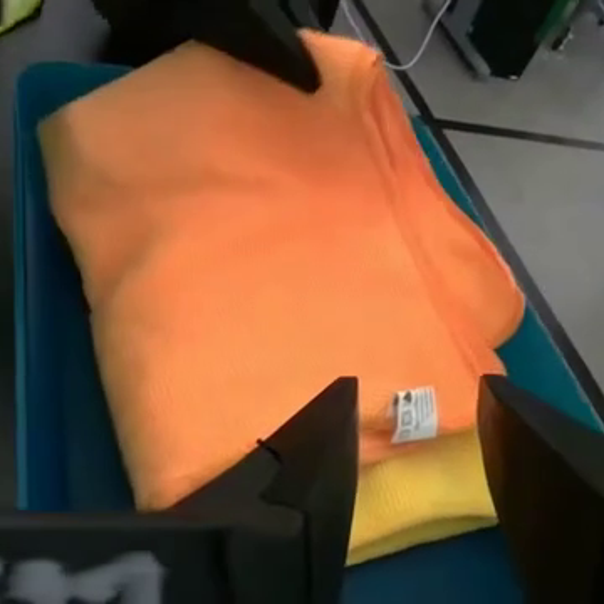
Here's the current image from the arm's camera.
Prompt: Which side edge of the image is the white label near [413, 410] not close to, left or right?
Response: Left

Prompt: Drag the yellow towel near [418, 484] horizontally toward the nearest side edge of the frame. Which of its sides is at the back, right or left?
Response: Left

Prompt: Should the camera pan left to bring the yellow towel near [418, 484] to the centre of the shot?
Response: No

